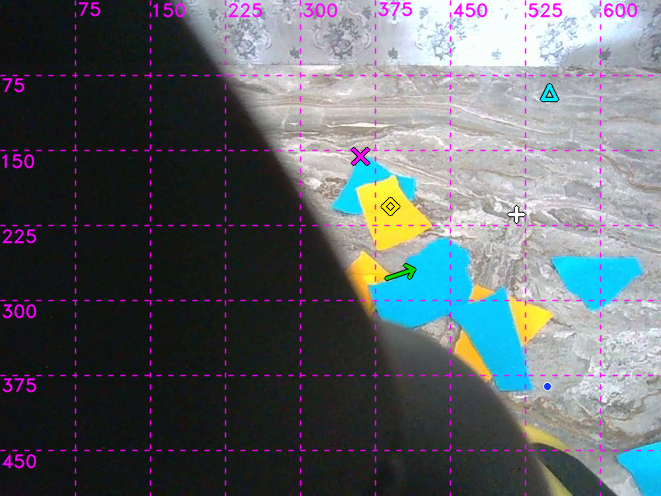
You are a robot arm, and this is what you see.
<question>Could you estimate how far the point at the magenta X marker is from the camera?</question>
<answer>39.4cm</answer>
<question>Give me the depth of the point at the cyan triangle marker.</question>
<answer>43.2cm</answer>
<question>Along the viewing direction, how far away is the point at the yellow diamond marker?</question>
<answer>35.6cm</answer>
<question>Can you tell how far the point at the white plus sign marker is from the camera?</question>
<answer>34.5cm</answer>
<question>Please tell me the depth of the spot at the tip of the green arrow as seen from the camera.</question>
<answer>32.0cm</answer>
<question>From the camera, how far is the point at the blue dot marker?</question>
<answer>26.6cm</answer>
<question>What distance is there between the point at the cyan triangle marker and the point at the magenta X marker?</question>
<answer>22.5cm</answer>
